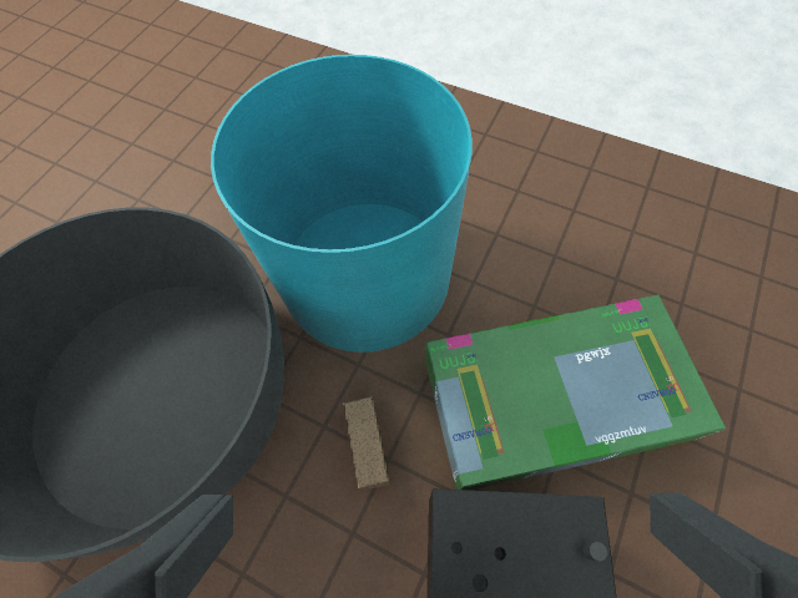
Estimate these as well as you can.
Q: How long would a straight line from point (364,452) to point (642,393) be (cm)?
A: 17 cm.
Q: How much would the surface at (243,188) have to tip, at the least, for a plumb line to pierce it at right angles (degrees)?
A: 89 degrees.
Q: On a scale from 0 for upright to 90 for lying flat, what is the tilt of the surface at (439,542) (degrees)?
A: 89 degrees.
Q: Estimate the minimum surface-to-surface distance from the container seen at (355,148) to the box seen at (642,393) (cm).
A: 2 cm.
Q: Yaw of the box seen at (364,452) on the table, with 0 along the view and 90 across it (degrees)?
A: 9 degrees.
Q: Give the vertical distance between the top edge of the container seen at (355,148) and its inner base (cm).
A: 13 cm.
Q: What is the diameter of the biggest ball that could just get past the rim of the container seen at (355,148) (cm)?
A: 13 cm.
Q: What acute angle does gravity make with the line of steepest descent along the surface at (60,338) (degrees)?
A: 16 degrees.
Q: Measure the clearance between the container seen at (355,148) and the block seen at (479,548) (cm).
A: 10 cm.
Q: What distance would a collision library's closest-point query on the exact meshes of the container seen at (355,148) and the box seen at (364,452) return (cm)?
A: 4 cm.
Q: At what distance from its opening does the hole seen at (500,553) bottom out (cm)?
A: 1 cm.
